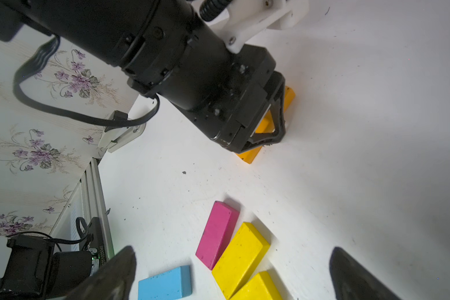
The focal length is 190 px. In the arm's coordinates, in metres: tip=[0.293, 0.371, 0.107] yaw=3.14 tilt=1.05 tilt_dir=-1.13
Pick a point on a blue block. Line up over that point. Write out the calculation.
Blue block: at (167, 286)
Going straight down, the gripper lands at: (298, 253)
Gap right in the image ≈ -0.155 m
Gap up in the image ≈ -0.036 m
Image right, in the arm's axes = (cos(yaw), sin(yaw)) = (cos(3.14), sin(3.14)) = (-1.000, 0.002)
Image up, in the arm's axes = (-sin(yaw), cos(yaw)) = (-0.002, -1.000)
Move = gap right × image right + gap up × image up = -0.155 × (-1.000, 0.002) + (-0.036) × (-0.002, -1.000) = (0.155, 0.036) m
Target = tip + move = (0.293, 0.371) + (0.155, 0.036) = (0.448, 0.407) m
Length of the move = √(0.155² + 0.036²) = 0.159 m
Lined up before moving (within 0.02 m)? 0.159 ≥ 0.02, so no
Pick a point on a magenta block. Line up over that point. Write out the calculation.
Magenta block: at (223, 216)
Going straight down, the gripper lands at: (298, 253)
Gap right in the image ≈ -0.071 m
Gap up in the image ≈ 0.031 m
Image right, in the arm's axes = (cos(yaw), sin(yaw)) = (cos(3.14), sin(3.14)) = (-1.000, 0.002)
Image up, in the arm's axes = (-sin(yaw), cos(yaw)) = (-0.002, -1.000)
Move = gap right × image right + gap up × image up = -0.071 × (-1.000, 0.002) + 0.031 × (-0.002, -1.000) = (0.071, -0.031) m
Target = tip + move = (0.293, 0.371) + (0.071, -0.031) = (0.364, 0.340) m
Length of the move = √(0.071² + (-0.031)²) = 0.077 m
Lined up before moving (within 0.02 m)? 0.077 ≥ 0.02, so no
